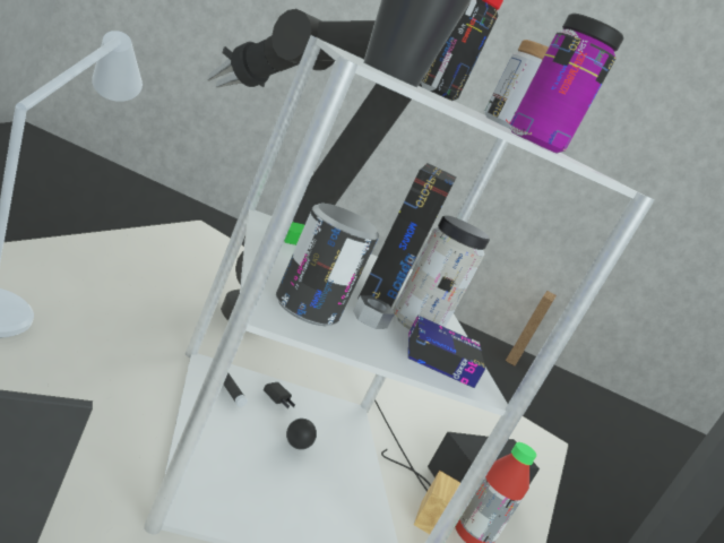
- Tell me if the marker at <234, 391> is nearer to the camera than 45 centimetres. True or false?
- False
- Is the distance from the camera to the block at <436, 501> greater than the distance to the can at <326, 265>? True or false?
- True
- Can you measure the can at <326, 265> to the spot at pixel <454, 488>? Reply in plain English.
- A straight line from the can at <326, 265> to the spot at pixel <454, 488> would be 42.4 centimetres long.
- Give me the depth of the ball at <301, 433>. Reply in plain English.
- The camera is separated from the ball at <301, 433> by 88.4 centimetres.
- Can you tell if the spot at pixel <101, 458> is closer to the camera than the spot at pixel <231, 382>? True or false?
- True
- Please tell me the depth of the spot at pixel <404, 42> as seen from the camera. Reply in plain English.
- The estimated depth of the spot at pixel <404, 42> from the camera is 65.2 centimetres.
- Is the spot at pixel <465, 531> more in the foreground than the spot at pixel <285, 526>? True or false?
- False
